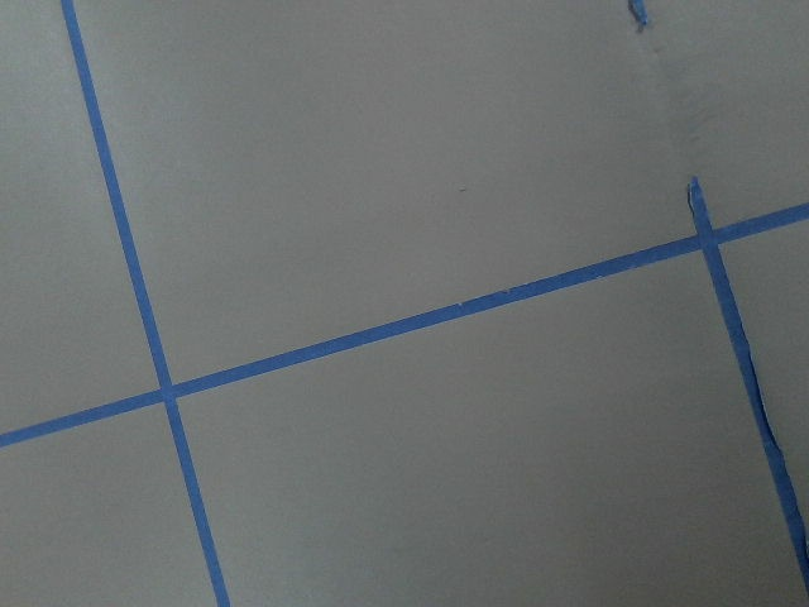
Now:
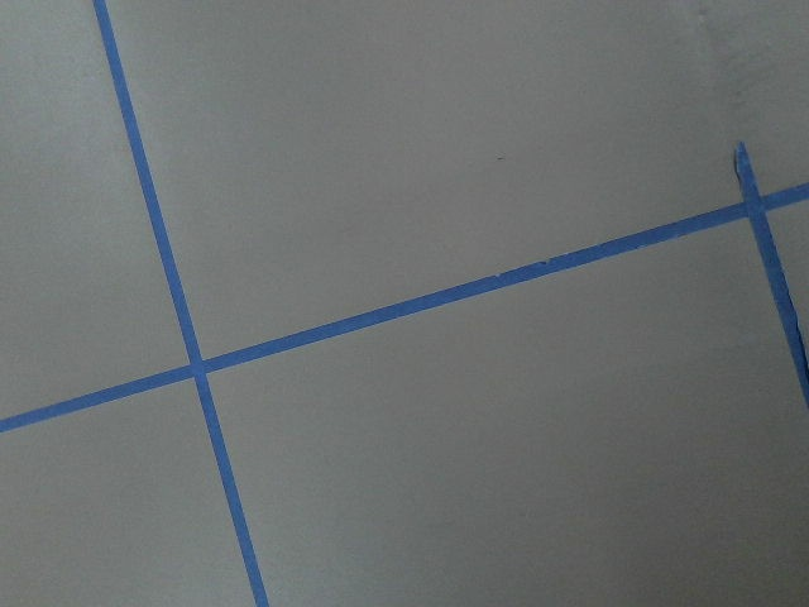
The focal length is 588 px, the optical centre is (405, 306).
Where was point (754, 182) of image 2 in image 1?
[706, 216]
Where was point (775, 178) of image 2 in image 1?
[727, 212]
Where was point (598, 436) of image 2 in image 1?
[558, 462]
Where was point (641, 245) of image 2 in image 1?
[599, 276]
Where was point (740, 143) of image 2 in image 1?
[693, 177]
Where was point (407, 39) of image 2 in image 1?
[373, 73]
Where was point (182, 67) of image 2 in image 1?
[155, 97]
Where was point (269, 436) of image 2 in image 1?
[238, 461]
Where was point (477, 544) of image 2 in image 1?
[440, 568]
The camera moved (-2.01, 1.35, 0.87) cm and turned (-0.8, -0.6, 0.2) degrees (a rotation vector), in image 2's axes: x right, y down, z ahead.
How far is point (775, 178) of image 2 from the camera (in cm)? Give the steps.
In image 1: (727, 212)
Lens distortion: small
Corrected for the turn = (727, 212) rotated by (0.8, 0.6, -0.2) degrees = (735, 202)
Parallax in x = 735 - 775 = -40 px
Pixels from centre = 735 - 405 = 330 px
Depth = (focal length × move right - pixels from centre × move ahead) / parallax = (588 × (-2.01) - 330 × 0.87) / (-40) = (-1181.88 - 287.1) / (-40) = -1468.98 / (-40) = 36.7 cm
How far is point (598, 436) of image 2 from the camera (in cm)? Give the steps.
In image 1: (558, 462)
Lens distortion: small
Corrected for the turn = (558, 462) rotated by (0.8, 0.6, -0.2) degrees = (565, 453)
Parallax in x = 565 - 598 = -33 px
Pixels from centre = 565 - 405 = 160 px
Depth = (focal length × move right - pixels from centre × move ahead) / parallax = (588 × (-2.01) - 160 × 0.87) / (-33) = (-1181.88 - 139.2) / (-33) = -1321.08 / (-33) = 40.0 cm
